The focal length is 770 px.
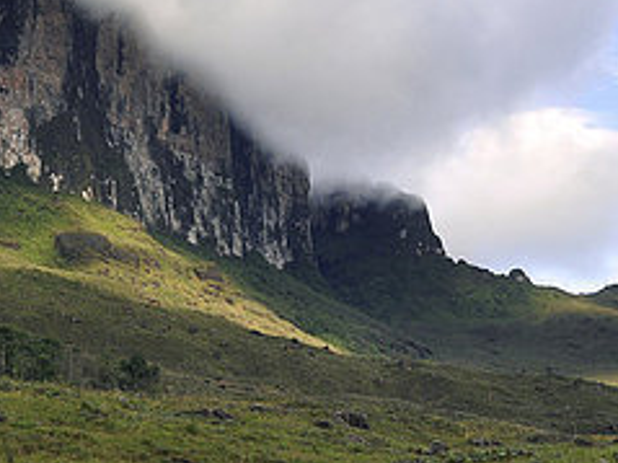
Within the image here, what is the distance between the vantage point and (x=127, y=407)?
63.1 m

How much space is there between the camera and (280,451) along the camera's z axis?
2024 inches

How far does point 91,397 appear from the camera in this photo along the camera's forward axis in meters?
65.8

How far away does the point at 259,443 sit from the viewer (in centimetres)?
5423

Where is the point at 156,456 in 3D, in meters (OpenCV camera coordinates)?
(-8.84, 13.22, 44.70)

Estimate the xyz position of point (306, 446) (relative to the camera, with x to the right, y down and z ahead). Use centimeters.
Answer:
(-13, 1592, 5603)

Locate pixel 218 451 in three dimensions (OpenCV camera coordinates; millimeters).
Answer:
(-5696, 14084, 48593)

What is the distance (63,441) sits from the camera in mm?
45339

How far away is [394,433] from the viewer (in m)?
76.3

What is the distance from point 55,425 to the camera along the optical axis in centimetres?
4923

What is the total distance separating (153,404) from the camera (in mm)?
68312

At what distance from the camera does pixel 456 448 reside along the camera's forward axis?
65185 millimetres
